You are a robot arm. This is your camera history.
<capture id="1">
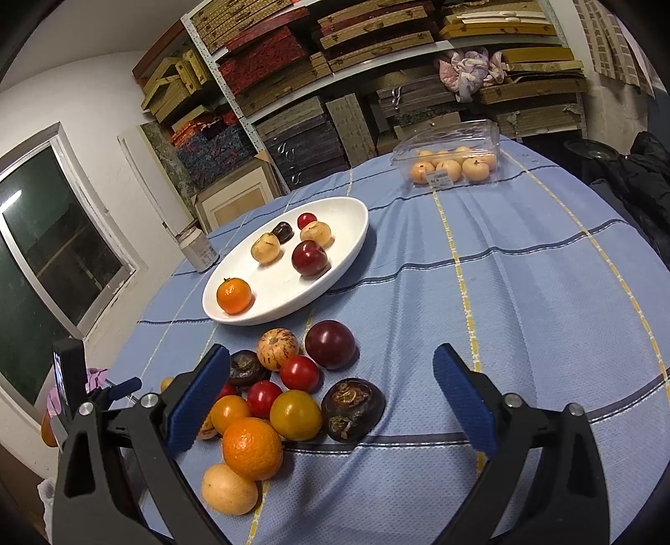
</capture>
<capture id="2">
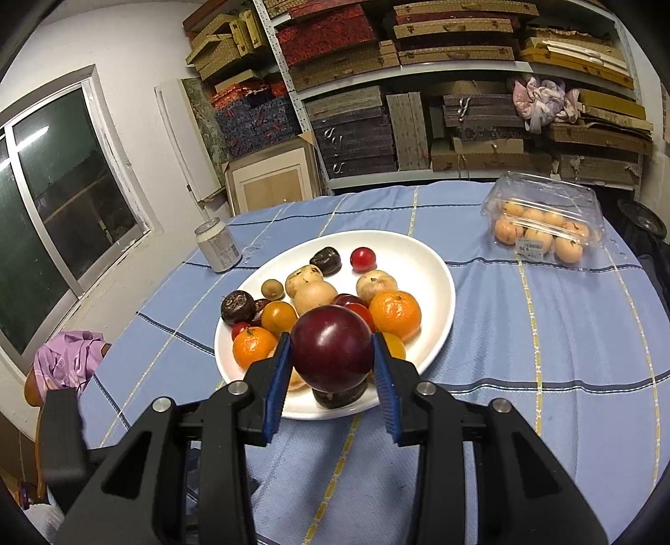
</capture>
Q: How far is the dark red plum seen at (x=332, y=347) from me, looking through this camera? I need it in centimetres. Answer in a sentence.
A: Looking through the camera, the dark red plum seen at (x=332, y=347) is about 9.9 cm away.
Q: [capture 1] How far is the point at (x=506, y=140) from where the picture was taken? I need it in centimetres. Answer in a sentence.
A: The point at (x=506, y=140) lies at roughly 37.7 cm from the camera.
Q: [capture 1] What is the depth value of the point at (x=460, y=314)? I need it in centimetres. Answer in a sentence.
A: The camera sees the point at (x=460, y=314) at a depth of 18.9 cm.
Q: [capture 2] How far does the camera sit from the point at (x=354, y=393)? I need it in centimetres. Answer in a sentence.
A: The estimated depth of the point at (x=354, y=393) from the camera is 17.9 cm.
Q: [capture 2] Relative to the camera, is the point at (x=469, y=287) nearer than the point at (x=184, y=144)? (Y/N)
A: Y.
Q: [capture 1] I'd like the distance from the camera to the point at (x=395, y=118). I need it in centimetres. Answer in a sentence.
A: Along the camera's viewing axis, the point at (x=395, y=118) is 107.2 cm out.
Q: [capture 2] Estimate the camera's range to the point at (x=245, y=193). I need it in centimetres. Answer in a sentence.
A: The point at (x=245, y=193) appears at a camera distance of 142.8 cm.
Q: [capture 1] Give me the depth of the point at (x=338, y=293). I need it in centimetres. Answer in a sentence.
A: The camera is separated from the point at (x=338, y=293) by 27.3 cm.
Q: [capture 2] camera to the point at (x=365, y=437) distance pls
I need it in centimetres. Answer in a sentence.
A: The z-distance from the camera to the point at (x=365, y=437) is 17.2 cm.
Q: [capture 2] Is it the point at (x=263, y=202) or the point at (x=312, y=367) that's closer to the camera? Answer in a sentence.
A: Between the point at (x=312, y=367) and the point at (x=263, y=202), the nearer to the camera turns out to be the point at (x=312, y=367).
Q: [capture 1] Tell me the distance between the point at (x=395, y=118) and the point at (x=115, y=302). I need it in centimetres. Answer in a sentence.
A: The point at (x=395, y=118) and the point at (x=115, y=302) are 175.2 cm apart.
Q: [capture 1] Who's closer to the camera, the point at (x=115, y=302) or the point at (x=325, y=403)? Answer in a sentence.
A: Of the point at (x=115, y=302) and the point at (x=325, y=403), the lower depth value goes to the point at (x=325, y=403).
